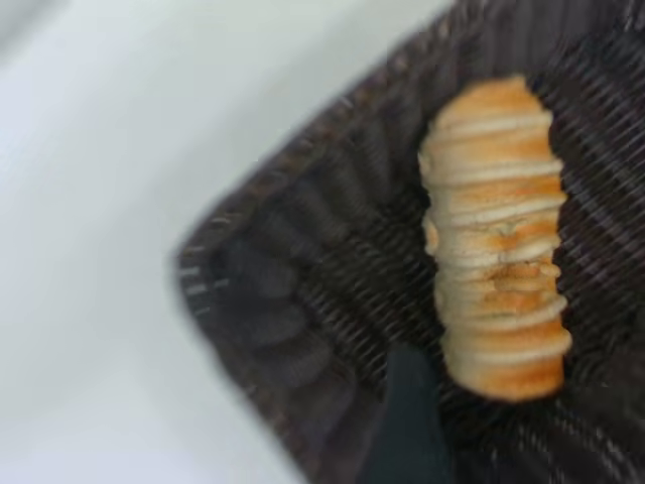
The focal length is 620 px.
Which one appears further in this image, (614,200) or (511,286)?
(614,200)

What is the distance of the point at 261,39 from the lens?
0.375 m

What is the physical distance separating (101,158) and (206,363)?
0.456 ft

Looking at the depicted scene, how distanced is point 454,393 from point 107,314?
205 mm

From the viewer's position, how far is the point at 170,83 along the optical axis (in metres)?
0.376

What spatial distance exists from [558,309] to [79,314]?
268 mm

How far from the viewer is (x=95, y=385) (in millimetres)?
364

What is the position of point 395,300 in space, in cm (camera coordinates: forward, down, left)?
(35.0, 2.9, -3.8)

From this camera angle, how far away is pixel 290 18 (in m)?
0.376

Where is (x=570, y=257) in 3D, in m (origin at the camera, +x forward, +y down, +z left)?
(0.343, 0.005, -0.133)

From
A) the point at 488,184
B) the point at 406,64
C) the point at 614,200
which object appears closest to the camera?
the point at 406,64

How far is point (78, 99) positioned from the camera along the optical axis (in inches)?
15.04

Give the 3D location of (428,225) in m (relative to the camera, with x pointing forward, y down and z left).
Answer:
(0.307, -0.012, -0.050)

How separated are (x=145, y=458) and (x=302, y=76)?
0.791 ft

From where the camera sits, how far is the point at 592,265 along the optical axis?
342mm

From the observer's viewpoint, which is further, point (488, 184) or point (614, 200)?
point (614, 200)

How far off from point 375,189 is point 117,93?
172 mm

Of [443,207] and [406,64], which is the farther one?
[443,207]

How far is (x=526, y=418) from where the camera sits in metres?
0.330

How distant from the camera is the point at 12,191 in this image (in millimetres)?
379

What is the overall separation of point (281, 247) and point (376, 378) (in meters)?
0.091

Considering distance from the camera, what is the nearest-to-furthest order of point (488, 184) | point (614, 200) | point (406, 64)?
point (406, 64) < point (488, 184) < point (614, 200)

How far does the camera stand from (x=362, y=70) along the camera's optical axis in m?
0.370
